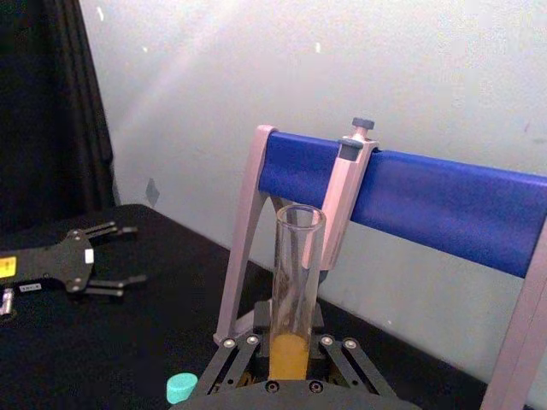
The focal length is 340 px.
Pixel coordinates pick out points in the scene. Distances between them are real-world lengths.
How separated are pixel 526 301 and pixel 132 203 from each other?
920mm

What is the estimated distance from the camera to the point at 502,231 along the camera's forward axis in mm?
228

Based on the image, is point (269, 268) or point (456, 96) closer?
point (456, 96)

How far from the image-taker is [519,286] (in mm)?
343

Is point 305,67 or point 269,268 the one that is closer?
point 305,67

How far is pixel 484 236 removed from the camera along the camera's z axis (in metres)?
0.24

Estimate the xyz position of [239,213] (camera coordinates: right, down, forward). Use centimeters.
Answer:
(-3.8, 0.9, 39.8)

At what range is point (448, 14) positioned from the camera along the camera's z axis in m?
0.33

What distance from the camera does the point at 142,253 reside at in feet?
2.12

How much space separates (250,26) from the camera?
0.49 m

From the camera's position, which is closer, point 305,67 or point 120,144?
point 305,67

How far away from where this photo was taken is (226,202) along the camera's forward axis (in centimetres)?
64.6

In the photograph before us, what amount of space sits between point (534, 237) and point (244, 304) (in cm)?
38.4

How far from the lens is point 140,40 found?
2.295ft

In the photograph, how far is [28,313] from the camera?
0.47 meters

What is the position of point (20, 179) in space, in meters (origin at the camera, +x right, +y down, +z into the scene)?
(-0.641, -0.065, 0.853)

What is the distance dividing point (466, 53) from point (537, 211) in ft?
0.62

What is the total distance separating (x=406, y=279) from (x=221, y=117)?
397 millimetres

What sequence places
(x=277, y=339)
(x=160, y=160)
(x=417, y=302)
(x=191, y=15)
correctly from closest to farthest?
(x=277, y=339) → (x=417, y=302) → (x=191, y=15) → (x=160, y=160)

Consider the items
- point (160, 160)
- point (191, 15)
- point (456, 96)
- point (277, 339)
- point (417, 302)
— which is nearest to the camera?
point (277, 339)

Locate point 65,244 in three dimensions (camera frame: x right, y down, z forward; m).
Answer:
(-0.231, 0.044, 0.374)

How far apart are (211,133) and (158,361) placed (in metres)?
0.39

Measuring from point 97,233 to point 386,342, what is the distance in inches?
15.48
